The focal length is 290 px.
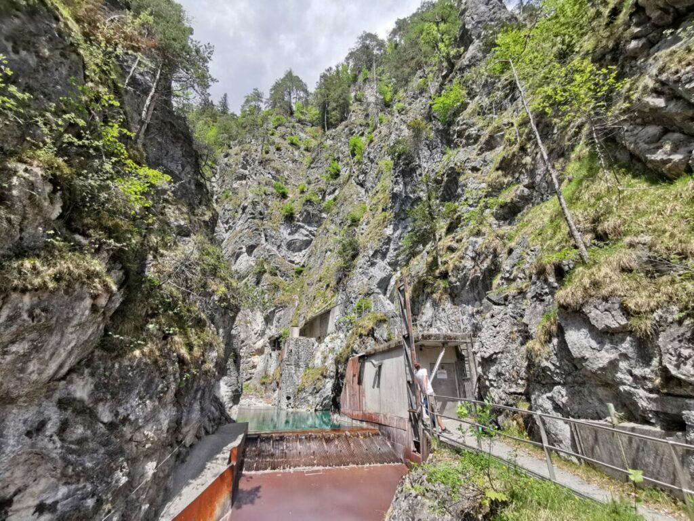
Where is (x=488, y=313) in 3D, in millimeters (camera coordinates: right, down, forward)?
(5631, 2120, 11523)

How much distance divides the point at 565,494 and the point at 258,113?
238 ft

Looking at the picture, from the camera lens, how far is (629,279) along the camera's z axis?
650 cm

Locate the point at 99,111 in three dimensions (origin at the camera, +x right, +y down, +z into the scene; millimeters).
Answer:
(-5615, -3372, 6555)

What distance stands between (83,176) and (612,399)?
11665 mm

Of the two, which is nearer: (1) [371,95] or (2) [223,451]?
(2) [223,451]

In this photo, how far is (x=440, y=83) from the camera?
2625cm

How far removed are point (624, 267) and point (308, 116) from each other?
62.8 m

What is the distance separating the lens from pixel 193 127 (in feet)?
61.7

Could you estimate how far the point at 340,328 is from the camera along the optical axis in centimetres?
2552

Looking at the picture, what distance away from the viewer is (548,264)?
9.28m

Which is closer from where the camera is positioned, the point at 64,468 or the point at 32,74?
the point at 64,468

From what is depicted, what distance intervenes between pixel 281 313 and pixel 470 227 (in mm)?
27523

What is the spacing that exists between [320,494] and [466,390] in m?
7.12

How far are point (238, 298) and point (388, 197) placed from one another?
1979cm

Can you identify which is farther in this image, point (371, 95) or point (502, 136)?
point (371, 95)

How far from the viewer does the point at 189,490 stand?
627 centimetres

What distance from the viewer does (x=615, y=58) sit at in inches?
408

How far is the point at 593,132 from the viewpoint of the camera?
9430 millimetres

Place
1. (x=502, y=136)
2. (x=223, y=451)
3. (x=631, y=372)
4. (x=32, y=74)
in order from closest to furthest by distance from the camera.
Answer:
(x=32, y=74) < (x=631, y=372) < (x=223, y=451) < (x=502, y=136)

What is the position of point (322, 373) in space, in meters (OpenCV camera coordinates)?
(-2.16, 9.85, 25.23)

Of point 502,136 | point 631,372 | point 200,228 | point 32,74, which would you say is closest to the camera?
point 32,74

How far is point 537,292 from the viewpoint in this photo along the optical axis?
9461 mm
